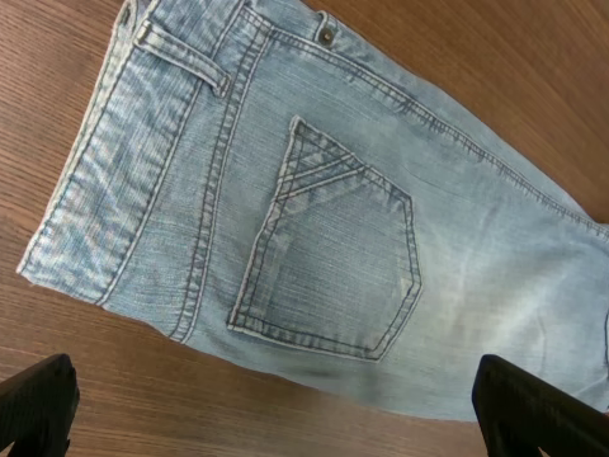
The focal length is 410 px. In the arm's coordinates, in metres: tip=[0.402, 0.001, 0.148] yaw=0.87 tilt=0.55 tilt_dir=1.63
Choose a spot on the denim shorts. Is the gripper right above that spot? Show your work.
Denim shorts: at (298, 215)
Spot straight below the gripper: (177, 278)
Gap right in the picture ≈ 0.076 m
Gap up in the picture ≈ 0.029 m
Picture right, in the arm's axes = (cos(yaw), sin(yaw)) = (cos(0.87), sin(0.87)) = (0.645, 0.764)
Picture up, in the arm's axes = (-sin(yaw), cos(yaw)) = (-0.764, 0.645)
Move = gap right × picture right + gap up × picture up = 0.076 × (0.645, 0.764) + 0.029 × (-0.764, 0.645) = (0.027, 0.077) m
New position = tip + move = (0.402, 0.001) + (0.027, 0.077) = (0.429, 0.078) m
Distance to move = √(0.027² + 0.077²) = 0.082 m
Lined up (within 0.02 m)? 0.082 ≥ 0.02, so no
